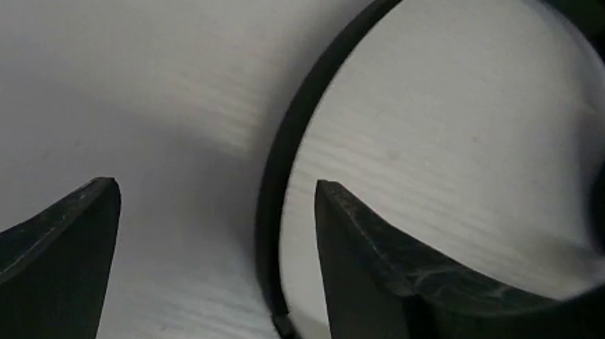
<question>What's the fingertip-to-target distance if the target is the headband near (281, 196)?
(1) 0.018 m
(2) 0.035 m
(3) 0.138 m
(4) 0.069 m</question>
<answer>(2)</answer>
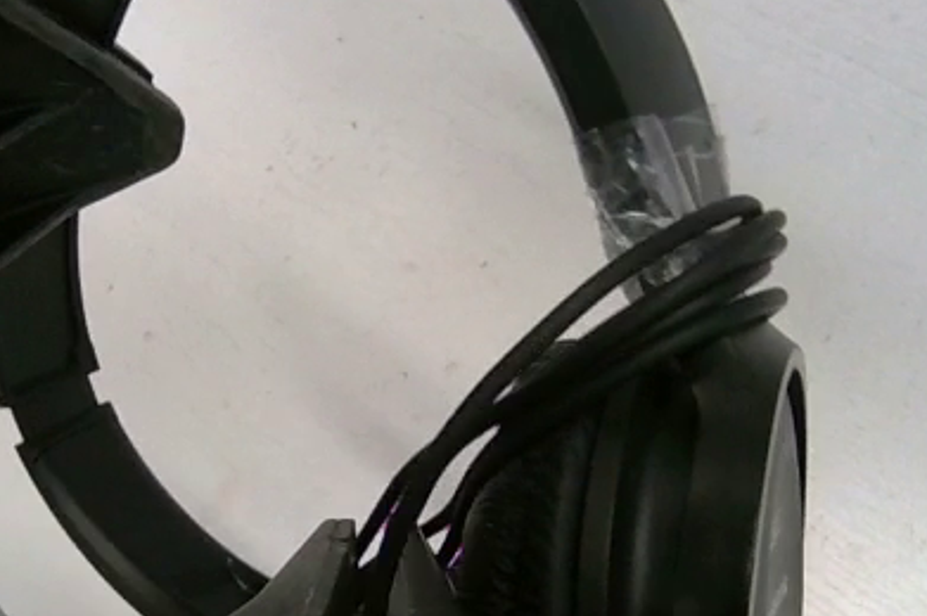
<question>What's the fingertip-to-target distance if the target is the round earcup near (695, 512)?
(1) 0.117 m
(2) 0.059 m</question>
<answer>(2)</answer>
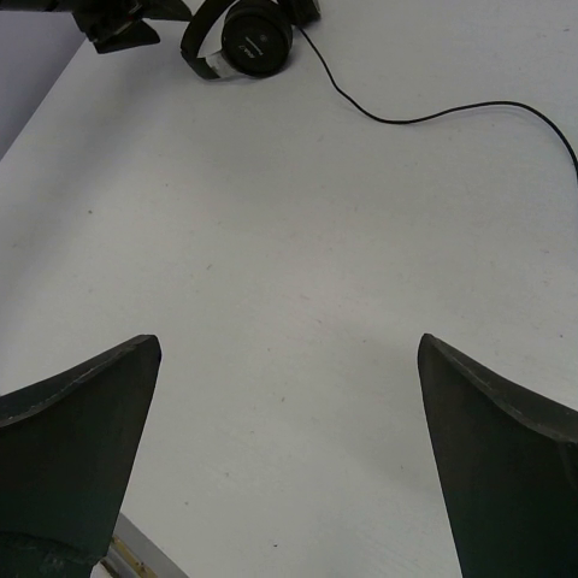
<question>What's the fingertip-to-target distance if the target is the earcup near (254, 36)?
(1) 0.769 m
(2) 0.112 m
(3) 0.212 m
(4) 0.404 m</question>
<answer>(4)</answer>
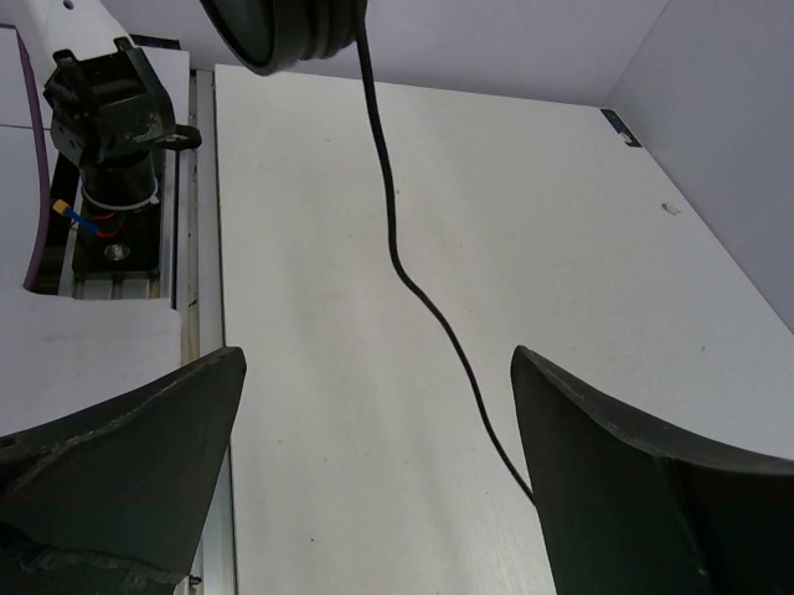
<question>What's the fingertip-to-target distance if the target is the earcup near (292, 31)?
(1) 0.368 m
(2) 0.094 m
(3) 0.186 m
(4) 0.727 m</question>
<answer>(2)</answer>
